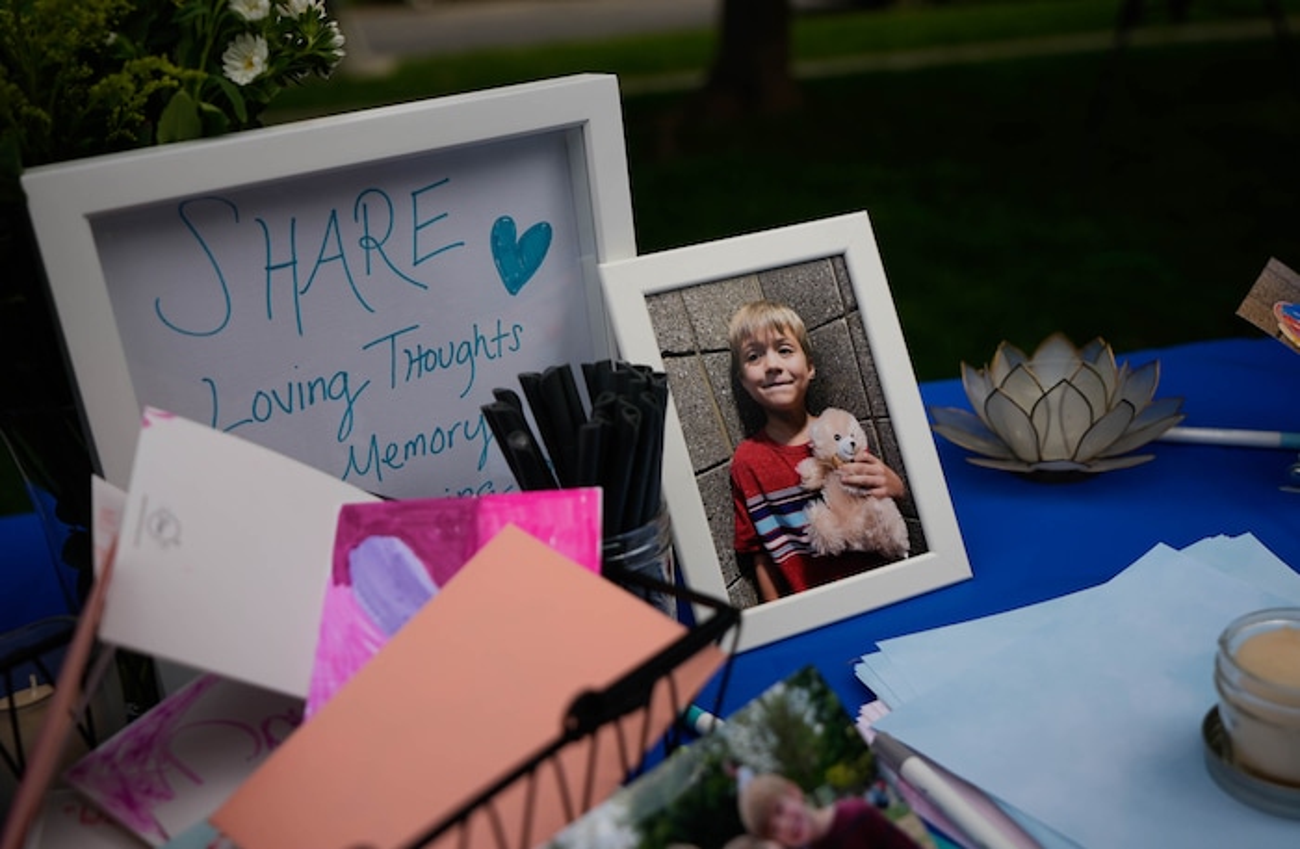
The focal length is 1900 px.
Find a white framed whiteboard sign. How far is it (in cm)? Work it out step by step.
Pixel: (340, 275)
Opposite edges: (62, 326), (630, 231)
Apparent size = √((630 - 62)² + (326 - 231)²) = 576 px
Physical size ≈ 29.5 cm
Distance = focal length × physical size / apparent size = 1900 × 29.5 / 576 = 97.3 cm
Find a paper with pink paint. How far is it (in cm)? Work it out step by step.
Pixel: (426, 563)
Opposite edges: (322, 619), (597, 489)
Apparent size = √((597 - 322)² + (619 - 489)²) = 304 px
Physical size ≈ 13.6 cm
Distance = focal length × physical size / apparent size = 1900 × 13.6 / 304 = 85.0 cm
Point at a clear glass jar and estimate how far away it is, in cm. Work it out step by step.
Pixel: (643, 560)
Opposite edges: (634, 528), (667, 615)
Apparent size = √((667 - 634)² + (615 - 528)²) = 93 px
Physical size ≈ 4.5 cm
Distance = focal length × physical size / apparent size = 1900 × 4.5 / 93 = 91.9 cm
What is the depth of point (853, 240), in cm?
105.9
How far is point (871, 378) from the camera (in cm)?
104.6
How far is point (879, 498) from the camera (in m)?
1.029
